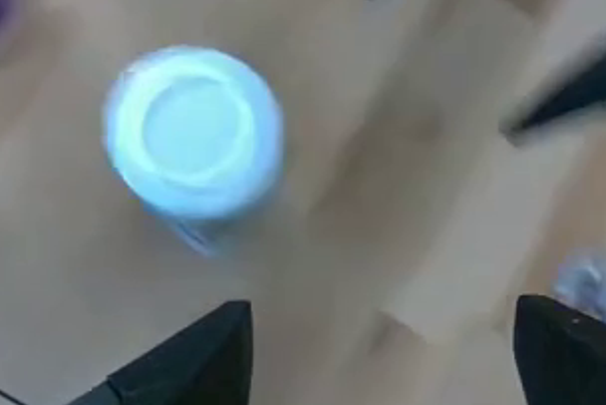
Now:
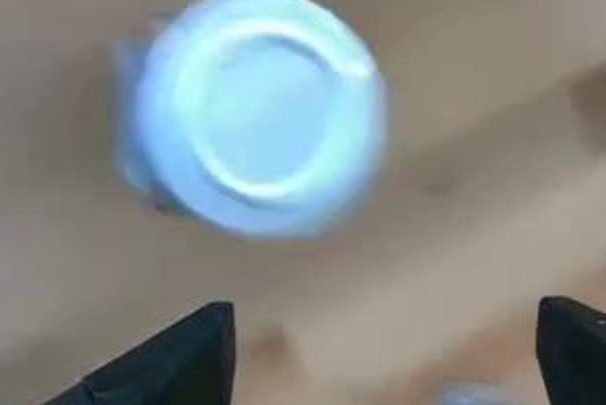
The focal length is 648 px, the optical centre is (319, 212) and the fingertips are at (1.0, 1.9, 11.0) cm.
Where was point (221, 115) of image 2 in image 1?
[161, 145]
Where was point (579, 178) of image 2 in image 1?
[538, 43]
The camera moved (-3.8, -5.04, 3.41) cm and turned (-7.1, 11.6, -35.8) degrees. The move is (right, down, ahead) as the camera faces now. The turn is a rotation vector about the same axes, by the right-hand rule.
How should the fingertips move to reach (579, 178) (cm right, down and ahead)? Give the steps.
Same point in image 1: (538, 43)
Lens distortion: small
Corrected for the turn = (538, 43) rotated by (7.1, -11.6, 35.8) degrees = (489, 91)
Shift in x = 489 − 579 = -90 px
Pixels from centre = 489 − 319 = 170 px
Depth = (focal length × move right − pixels from centre × move ahead) / shift = (648 × (-3.8) − 170 × 3.41) / (-90) = (-2462.4 − 579.7) / (-90) = -3042.1 / (-90) = 33.8 cm
Right of the camera = (x − centre x) × depth / focal length = (579 − 319) × 33.8 / 648 = 13.6 cm
Down from the camera = (y − centre y) × depth / focal length = (178 − 212) × 33.8 / 648 = -1.8 cm
Offset = (right, down, depth) − fingertips = (13.6, -1.8, 33.8) − (1.0, 1.9, 11.0) = (12.6, -3.7, 22.8) cm
Between the fingers? no
